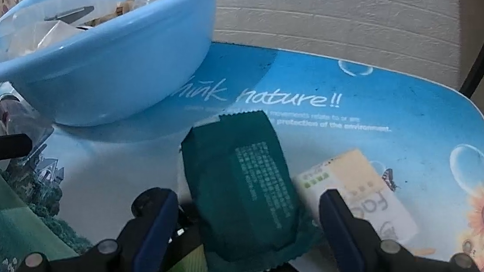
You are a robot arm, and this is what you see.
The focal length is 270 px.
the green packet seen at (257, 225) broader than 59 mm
Nope
